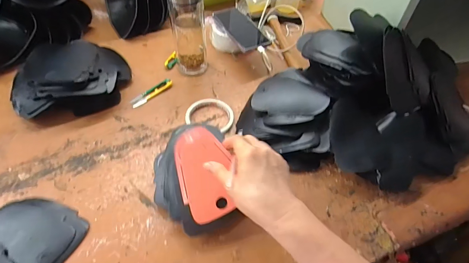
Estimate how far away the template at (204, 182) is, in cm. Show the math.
Endpoints: (195, 126), (215, 220)
Actual span ≈ 14.2 cm
Span in pixels = sqrt((215 - 195)^2 + (220 - 126)^2) = 96 px
Focal length ≈ 290 px
Depth = focal length * actual span / span in pixels = 290 * 14.2 / 96 = 42.9 cm
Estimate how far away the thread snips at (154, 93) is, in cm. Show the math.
Endpoints: (132, 105), (172, 80)
Actual span ≈ 9.9 cm
Span in pixels = sqrt((172 - 132)^2 + (105 - 80)^2) = 47 px
Depth = focal length * actual span / span in pixels = 290 * 9.9 / 47 = 61.1 cm
